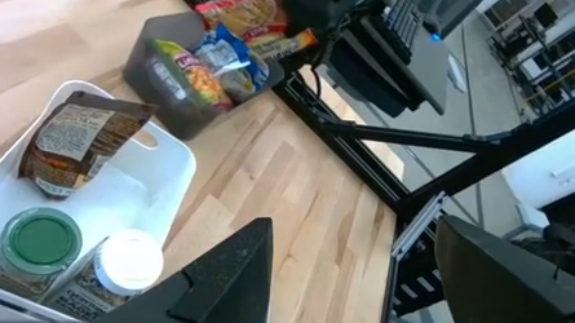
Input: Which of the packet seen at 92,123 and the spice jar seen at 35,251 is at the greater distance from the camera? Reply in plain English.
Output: Between the packet seen at 92,123 and the spice jar seen at 35,251, the object deeper in the scene is the packet.
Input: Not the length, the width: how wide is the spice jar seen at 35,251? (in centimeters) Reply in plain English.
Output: A gripper closing on the spice jar seen at 35,251 needs an opening of about 4.0 cm.
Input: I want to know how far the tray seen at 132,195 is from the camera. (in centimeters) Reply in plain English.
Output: The z-distance from the camera to the tray seen at 132,195 is 44.2 cm.
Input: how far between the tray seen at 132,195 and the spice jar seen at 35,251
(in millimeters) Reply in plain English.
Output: The spice jar seen at 35,251 lies at a distance from the tray seen at 132,195 of about 192 mm.
